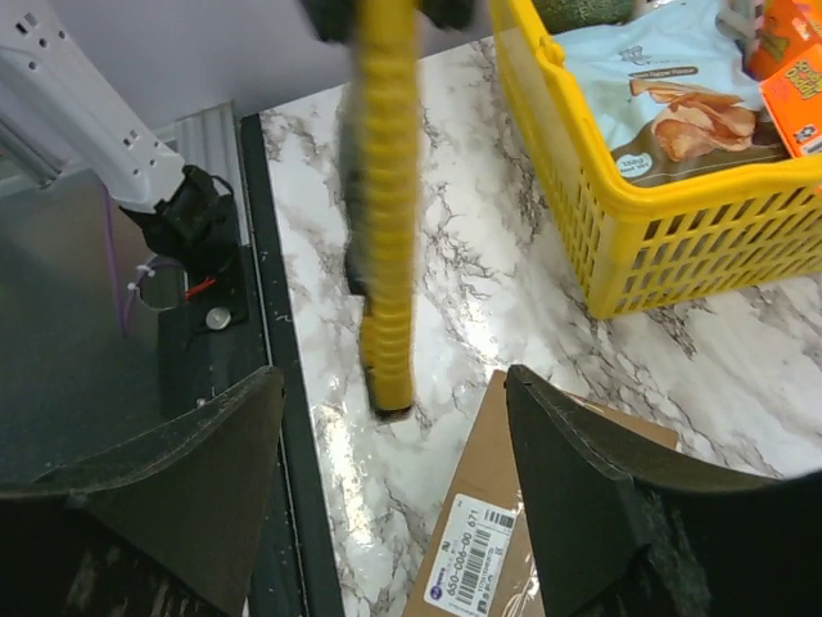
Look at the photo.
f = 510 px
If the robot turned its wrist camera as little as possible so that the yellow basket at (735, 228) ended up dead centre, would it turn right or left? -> Right.
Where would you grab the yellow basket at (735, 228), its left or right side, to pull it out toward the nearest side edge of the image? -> Right.
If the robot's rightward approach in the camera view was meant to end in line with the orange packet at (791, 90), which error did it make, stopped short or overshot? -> Stopped short.
